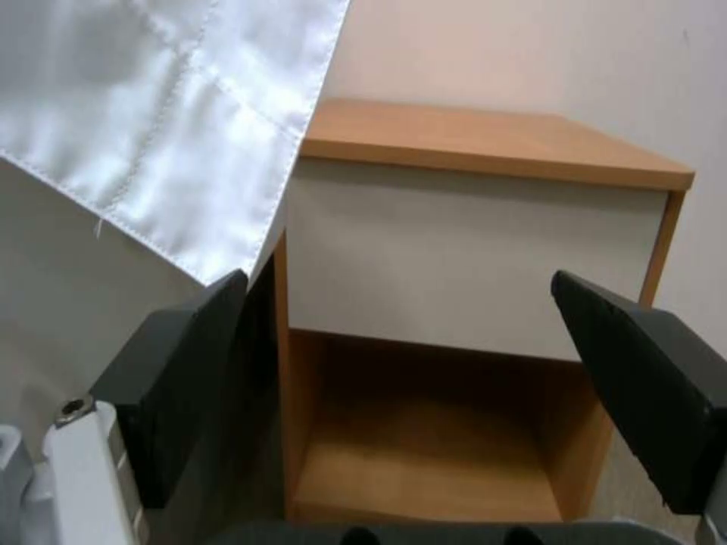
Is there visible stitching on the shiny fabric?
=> Yes, there is.
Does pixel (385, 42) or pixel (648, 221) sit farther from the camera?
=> pixel (385, 42)
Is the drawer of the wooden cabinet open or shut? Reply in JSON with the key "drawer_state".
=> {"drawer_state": "shut"}
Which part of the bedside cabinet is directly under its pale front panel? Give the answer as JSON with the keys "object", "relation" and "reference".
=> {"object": "open compartment", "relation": "under", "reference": "pale front panel"}
